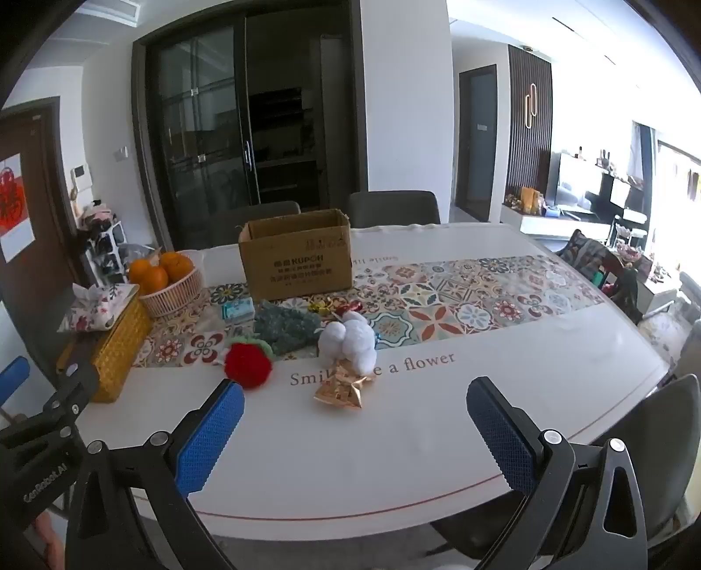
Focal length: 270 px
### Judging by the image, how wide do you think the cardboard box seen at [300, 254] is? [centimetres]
Approx. 22.4 centimeters

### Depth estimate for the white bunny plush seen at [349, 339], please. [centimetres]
Approx. 40.6 centimeters

